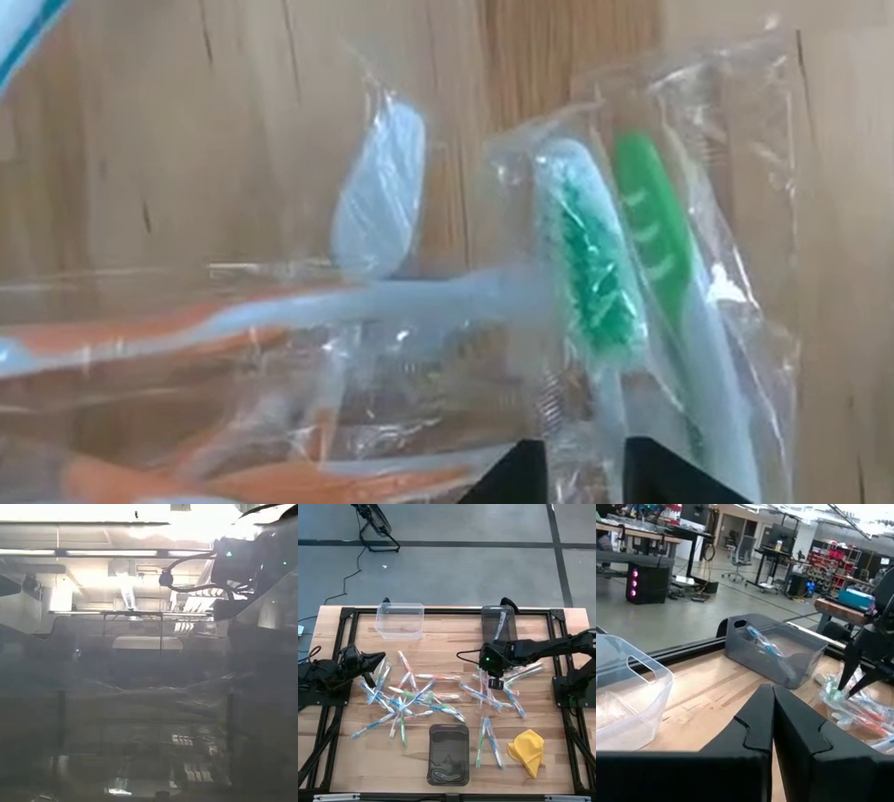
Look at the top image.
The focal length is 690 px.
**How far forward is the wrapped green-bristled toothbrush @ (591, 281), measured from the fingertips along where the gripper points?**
2.7 cm

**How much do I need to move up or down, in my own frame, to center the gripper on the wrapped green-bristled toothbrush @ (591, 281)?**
2.2 cm up

